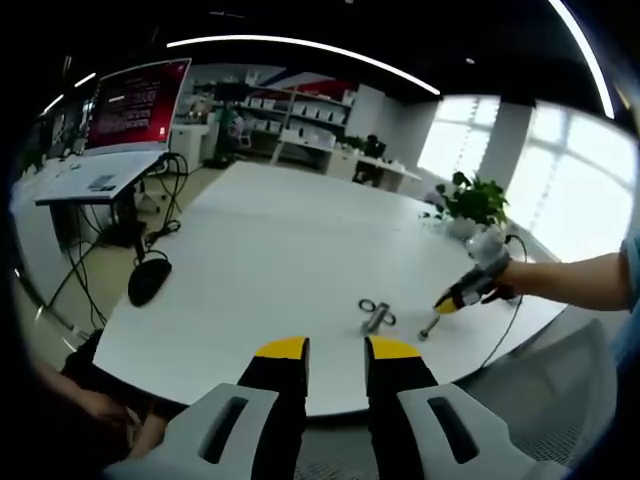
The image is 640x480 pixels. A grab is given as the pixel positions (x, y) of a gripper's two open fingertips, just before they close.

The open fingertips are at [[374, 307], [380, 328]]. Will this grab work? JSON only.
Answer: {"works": true}

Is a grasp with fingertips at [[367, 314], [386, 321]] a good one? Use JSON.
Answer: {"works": true}

